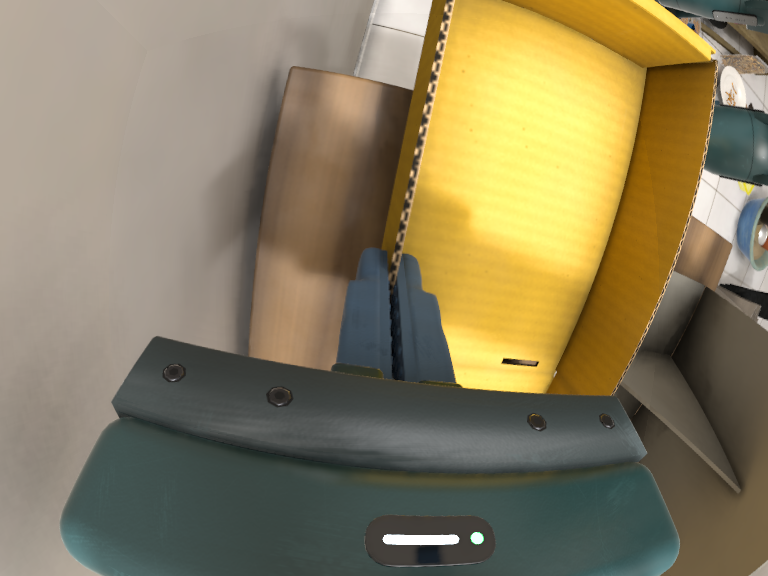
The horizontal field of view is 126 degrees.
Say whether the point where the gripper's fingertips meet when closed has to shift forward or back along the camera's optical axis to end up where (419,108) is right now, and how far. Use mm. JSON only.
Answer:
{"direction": "back", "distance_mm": 38}

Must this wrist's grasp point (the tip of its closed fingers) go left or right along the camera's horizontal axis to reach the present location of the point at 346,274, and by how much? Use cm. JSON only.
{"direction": "left", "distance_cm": 2.5}

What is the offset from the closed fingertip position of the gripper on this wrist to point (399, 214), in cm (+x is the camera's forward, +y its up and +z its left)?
(-2.8, 1.9, -0.5)

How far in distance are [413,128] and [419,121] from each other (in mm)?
13

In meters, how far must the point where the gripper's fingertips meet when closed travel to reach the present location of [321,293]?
0.091

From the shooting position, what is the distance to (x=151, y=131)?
81 millimetres

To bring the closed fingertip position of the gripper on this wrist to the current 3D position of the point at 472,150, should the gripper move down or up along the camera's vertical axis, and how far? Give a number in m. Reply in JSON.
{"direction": "up", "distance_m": 0.060}

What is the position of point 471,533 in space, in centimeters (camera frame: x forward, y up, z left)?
(4.1, -3.5, -1.3)

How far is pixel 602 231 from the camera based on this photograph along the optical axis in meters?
0.178

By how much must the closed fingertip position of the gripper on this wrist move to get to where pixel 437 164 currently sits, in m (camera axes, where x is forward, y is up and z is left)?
(0.009, 0.052, -0.025)

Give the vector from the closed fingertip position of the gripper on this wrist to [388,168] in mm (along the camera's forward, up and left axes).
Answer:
(49, 64, -2)

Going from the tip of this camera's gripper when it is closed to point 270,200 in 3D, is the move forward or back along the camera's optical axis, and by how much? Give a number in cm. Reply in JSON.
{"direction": "forward", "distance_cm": 5.2}

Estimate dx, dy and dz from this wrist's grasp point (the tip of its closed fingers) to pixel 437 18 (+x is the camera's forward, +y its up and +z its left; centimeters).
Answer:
(-5.0, 9.3, -1.9)

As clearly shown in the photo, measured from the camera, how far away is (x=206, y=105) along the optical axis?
111 millimetres

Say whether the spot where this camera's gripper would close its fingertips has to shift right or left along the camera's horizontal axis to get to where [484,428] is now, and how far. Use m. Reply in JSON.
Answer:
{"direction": "right", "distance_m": 0.018}

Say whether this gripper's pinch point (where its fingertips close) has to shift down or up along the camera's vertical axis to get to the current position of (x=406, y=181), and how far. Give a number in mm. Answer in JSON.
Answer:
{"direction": "up", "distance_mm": 30}

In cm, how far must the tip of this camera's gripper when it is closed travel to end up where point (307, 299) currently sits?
9.8

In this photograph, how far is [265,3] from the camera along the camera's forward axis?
12.3 centimetres

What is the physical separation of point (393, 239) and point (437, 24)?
84 mm
